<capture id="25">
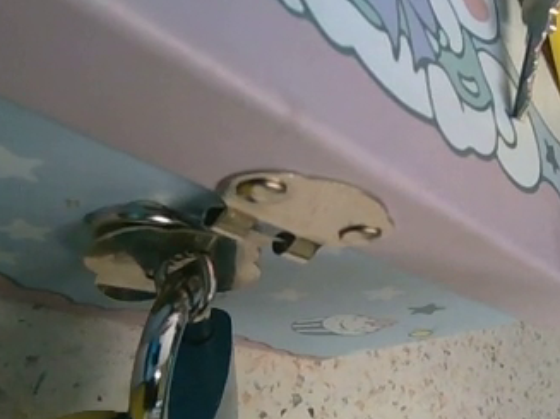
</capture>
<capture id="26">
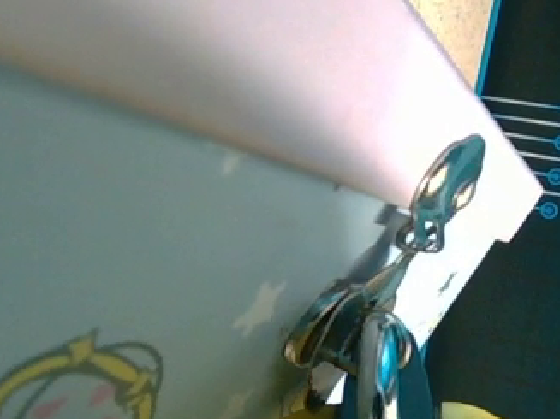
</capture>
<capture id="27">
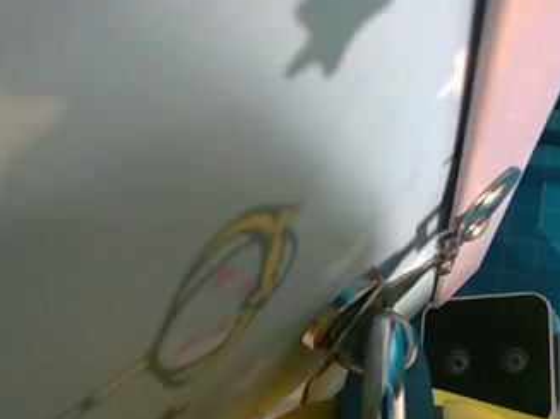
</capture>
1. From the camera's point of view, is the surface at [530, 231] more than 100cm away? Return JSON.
{"answer": false}
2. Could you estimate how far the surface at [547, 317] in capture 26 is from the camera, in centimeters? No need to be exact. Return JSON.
{"answer_cm": 66}
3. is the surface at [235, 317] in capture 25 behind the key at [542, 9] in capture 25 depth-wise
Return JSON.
{"answer": true}
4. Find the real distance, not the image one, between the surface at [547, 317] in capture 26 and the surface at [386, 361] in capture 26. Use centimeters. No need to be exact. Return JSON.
{"answer_cm": 65}
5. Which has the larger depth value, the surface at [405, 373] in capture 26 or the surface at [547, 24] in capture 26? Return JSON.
{"answer": "surface at [547, 24] in capture 26"}
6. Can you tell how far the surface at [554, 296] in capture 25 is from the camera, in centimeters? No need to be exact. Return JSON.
{"answer_cm": 10}
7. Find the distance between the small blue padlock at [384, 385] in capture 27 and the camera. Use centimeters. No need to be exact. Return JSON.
{"answer_cm": 7}
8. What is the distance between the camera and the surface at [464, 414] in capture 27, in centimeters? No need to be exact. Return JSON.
{"answer_cm": 8}
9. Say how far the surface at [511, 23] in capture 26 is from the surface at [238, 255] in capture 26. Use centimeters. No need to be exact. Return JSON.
{"answer_cm": 73}
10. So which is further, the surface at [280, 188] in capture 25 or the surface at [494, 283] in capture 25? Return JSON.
{"answer": "surface at [494, 283] in capture 25"}
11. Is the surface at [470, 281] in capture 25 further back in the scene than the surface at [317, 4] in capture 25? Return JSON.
{"answer": true}
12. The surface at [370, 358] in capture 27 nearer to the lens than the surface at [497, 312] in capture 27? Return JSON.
{"answer": true}
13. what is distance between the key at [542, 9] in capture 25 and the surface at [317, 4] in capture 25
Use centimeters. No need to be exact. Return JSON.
{"answer_cm": 5}
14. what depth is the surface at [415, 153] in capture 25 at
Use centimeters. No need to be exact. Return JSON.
{"answer_cm": 7}
